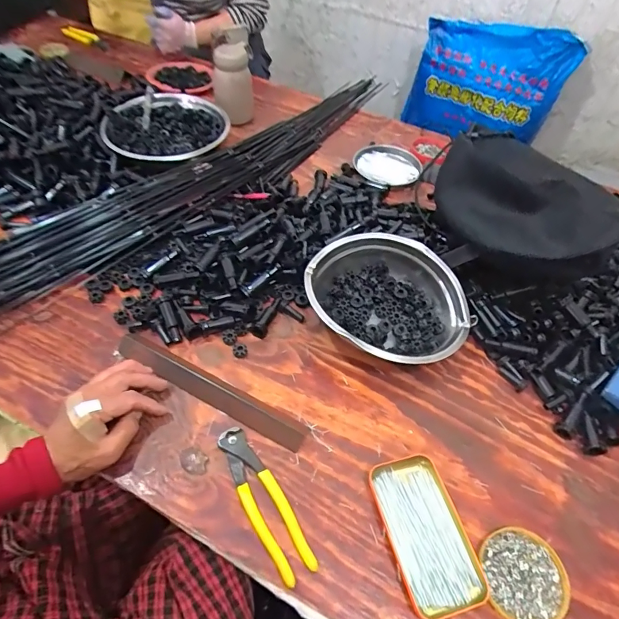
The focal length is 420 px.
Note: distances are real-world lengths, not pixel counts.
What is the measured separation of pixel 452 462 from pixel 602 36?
1.714 meters

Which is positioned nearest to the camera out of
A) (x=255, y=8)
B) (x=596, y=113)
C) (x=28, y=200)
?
(x=28, y=200)

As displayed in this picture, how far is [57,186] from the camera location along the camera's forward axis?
28.42 inches

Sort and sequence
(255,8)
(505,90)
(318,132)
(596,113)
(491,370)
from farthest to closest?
1. (596,113)
2. (505,90)
3. (255,8)
4. (318,132)
5. (491,370)

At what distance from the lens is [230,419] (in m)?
0.507

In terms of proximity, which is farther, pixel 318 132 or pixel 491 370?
pixel 318 132

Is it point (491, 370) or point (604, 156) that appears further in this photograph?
point (604, 156)

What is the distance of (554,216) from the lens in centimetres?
54.7

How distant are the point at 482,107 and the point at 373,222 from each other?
114.1 centimetres

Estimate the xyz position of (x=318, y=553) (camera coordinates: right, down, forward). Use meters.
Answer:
(0.010, 0.247, 0.427)

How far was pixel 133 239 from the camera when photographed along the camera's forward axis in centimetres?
65.4

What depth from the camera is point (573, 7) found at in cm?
143.7

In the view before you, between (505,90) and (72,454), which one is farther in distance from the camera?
(505,90)

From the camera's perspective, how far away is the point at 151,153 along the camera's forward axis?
74.4 cm

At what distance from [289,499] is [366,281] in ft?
1.036

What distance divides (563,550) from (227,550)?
348 mm

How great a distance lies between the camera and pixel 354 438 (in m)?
0.503

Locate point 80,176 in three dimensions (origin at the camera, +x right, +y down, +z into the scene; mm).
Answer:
(-397, -230, 734)

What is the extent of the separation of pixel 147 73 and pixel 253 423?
100.4cm

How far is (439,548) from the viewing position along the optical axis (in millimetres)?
431

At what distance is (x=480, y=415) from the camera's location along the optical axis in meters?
0.530

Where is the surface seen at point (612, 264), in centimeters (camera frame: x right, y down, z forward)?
(47.2, -6.9, 65.8)

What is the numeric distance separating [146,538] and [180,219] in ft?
1.576
